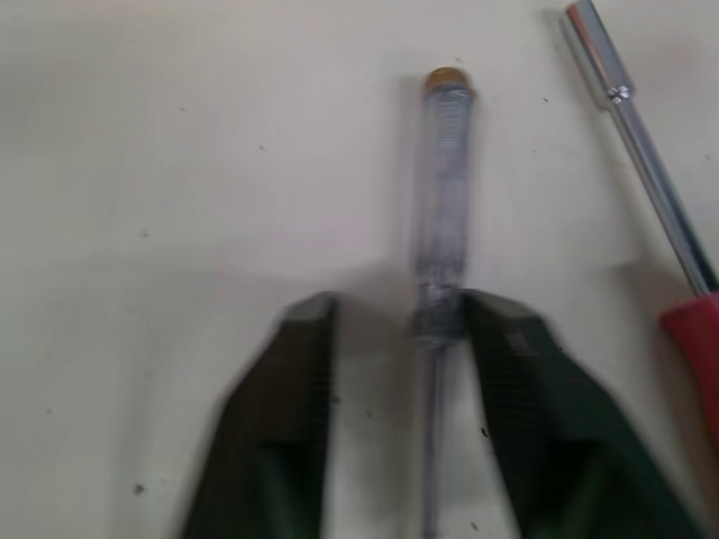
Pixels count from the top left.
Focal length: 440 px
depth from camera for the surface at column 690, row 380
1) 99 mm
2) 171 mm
1
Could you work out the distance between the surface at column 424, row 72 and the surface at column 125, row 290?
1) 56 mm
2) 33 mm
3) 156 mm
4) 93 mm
4
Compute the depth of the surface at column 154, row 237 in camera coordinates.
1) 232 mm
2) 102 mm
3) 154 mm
2
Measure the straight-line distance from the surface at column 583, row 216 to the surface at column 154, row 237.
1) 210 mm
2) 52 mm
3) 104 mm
3
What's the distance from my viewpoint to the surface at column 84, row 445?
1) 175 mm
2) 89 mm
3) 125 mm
2
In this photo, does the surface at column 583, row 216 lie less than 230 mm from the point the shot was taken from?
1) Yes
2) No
1
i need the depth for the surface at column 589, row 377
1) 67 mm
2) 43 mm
1
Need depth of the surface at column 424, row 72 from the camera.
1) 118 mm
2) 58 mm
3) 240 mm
1
